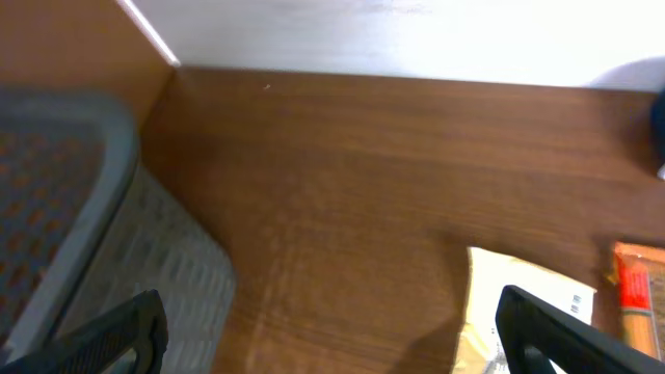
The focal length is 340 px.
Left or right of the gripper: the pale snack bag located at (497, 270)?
right

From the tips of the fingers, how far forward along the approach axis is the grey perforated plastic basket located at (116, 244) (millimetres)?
108 millimetres more.

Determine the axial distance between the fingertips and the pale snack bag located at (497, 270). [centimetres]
21.0 centimetres from the fingertips.

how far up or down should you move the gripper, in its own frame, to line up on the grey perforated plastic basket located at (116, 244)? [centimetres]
It's 5.7 centimetres down.

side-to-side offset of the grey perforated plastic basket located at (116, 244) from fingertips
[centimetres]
14.0 centimetres to the left.

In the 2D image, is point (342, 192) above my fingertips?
Yes.

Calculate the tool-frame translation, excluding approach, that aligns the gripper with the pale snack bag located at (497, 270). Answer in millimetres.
Move the gripper 173 millimetres to the right and 162 millimetres down.

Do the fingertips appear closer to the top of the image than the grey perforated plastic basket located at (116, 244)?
No.

